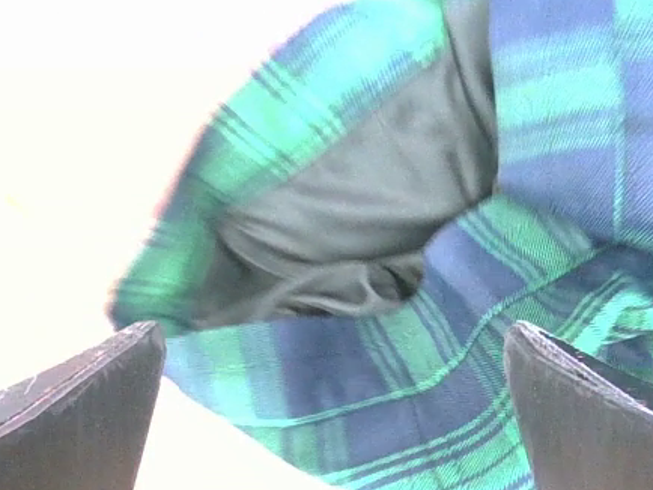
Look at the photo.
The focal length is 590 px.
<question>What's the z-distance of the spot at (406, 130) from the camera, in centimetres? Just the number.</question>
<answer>23.8</answer>
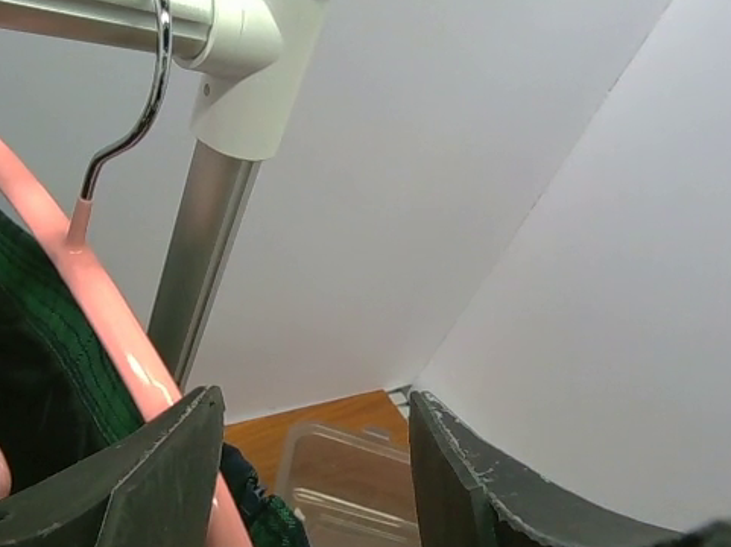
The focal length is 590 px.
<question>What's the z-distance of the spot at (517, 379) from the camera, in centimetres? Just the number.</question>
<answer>80.5</answer>
